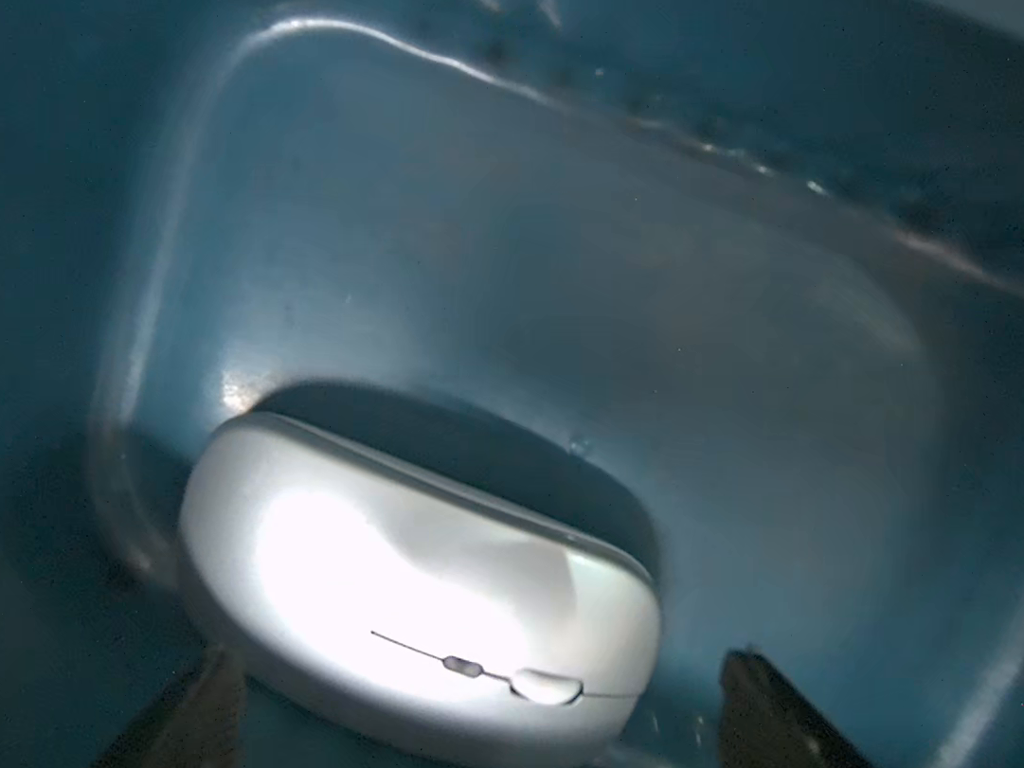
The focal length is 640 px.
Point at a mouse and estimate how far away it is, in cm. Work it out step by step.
Pixel: (448, 623)
Edges: (180, 517), (638, 697)
Span in the image = √((638 − 180)² + (697 − 517)²) = 492 px
True span ≈ 10.3 cm
Distance = focal length × true span / span in the image = 640 × 10.3 / 492 = 13.4 cm
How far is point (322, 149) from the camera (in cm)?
14.3
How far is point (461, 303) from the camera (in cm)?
14.6
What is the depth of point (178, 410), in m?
0.154
